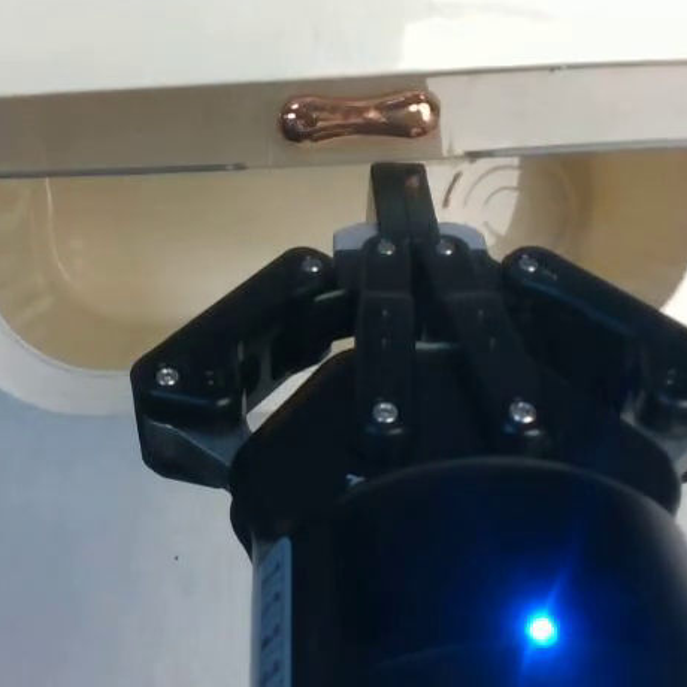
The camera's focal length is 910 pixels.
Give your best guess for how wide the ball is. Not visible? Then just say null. null
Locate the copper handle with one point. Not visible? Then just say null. [359, 117]
